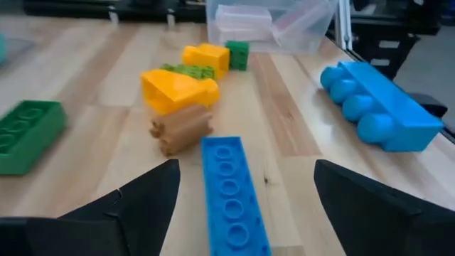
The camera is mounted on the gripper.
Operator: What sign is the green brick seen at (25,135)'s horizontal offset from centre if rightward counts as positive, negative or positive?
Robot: negative
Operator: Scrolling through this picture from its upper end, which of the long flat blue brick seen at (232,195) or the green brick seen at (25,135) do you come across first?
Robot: the green brick
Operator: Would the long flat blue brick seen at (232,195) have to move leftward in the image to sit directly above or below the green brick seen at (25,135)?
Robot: yes
